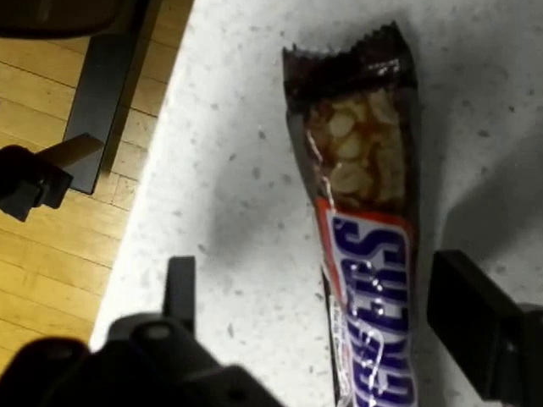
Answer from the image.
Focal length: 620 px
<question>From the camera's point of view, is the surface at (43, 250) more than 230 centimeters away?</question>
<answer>no</answer>
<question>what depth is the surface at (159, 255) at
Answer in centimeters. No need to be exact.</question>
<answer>The camera is 18 centimeters from the surface at (159, 255).</answer>
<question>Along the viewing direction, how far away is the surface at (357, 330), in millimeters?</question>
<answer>Depth: 156 millimeters.</answer>
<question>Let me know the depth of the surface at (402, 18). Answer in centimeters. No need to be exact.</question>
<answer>Close to 17 centimeters.</answer>
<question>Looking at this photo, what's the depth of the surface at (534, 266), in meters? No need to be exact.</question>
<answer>Maybe 0.18 meters.</answer>
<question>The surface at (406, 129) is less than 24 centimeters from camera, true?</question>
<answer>yes</answer>
